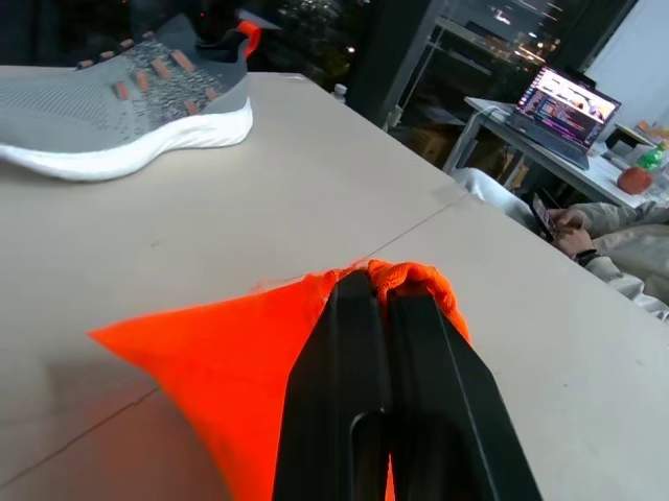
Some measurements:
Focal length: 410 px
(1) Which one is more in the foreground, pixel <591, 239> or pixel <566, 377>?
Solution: Pixel <566, 377>.
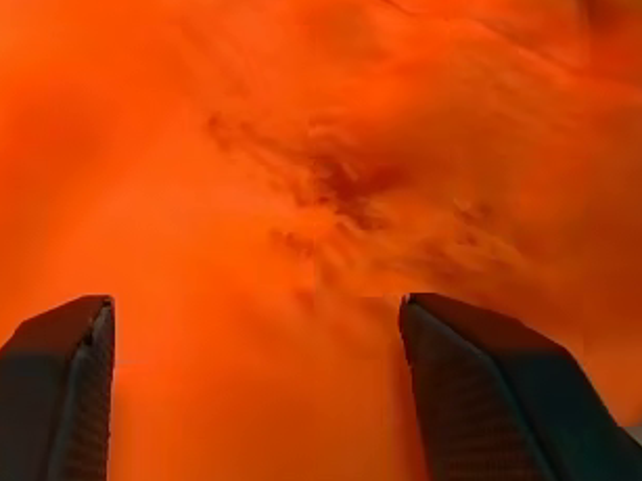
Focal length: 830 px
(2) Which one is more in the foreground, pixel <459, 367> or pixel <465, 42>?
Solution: Pixel <459, 367>.
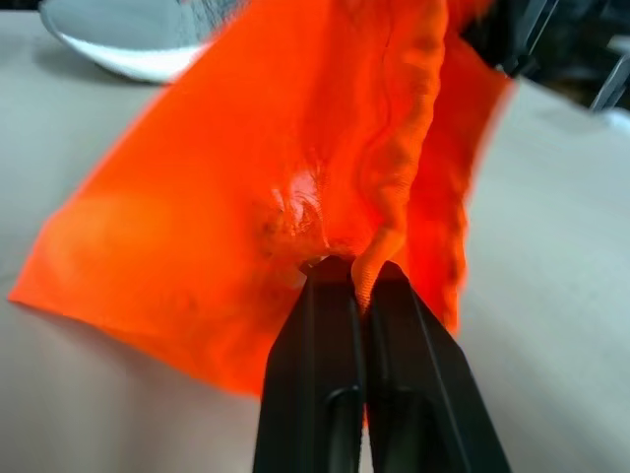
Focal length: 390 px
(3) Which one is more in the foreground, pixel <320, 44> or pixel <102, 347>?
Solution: Pixel <320, 44>.
